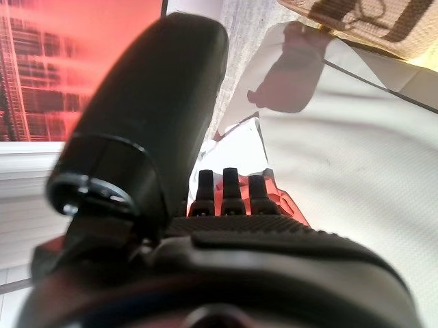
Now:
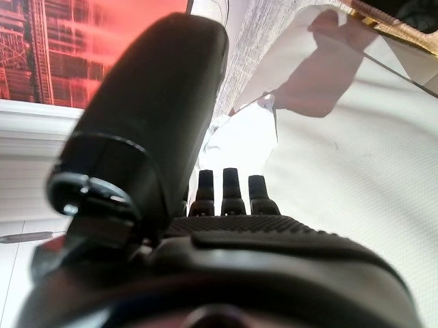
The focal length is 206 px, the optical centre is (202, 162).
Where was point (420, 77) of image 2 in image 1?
[394, 84]
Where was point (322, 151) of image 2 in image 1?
[315, 168]
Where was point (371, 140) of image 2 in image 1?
[362, 153]
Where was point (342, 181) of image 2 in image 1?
[340, 198]
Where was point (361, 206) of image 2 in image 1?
[364, 224]
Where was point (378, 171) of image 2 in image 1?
[374, 185]
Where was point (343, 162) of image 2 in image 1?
[338, 179]
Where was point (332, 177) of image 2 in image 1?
[329, 195]
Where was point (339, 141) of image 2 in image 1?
[329, 156]
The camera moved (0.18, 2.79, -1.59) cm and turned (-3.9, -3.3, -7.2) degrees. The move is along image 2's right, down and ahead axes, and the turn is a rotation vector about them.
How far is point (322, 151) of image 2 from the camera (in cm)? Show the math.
Match in image 1: (315, 168)
Lens distortion: small
Without the rotation = (315, 168) rotated by (3.9, 3.3, 7.2) degrees = (330, 169)
Disparity in y = 169 − 151 = 18 px
Pixels from centre = 169 − 162 = 7 px
Depth = (focal length × move down − pixels from centre × move ahead) ÷ disparity = (206 × 2.79 − 7 × (-1.59)) ÷ 18 = (574.74 − (-11.13)) ÷ 18 = 585.87 ÷ 18 = 32.5 cm
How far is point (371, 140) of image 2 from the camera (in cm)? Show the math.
Match in image 1: (362, 153)
Lens distortion: small
Without the rotation = (362, 153) rotated by (3.9, 3.3, 7.2) degrees = (383, 160)
Disparity in y = 160 − 140 = 20 px
Pixels from centre = 160 − 162 = -2 px
Depth = (focal length × move down − pixels from centre × move ahead) ÷ disparity = (206 × 2.79 − (-2) × (-1.59)) ÷ 20 = (574.74 − 3.18) ÷ 20 = 571.56 ÷ 20 = 28.6 cm
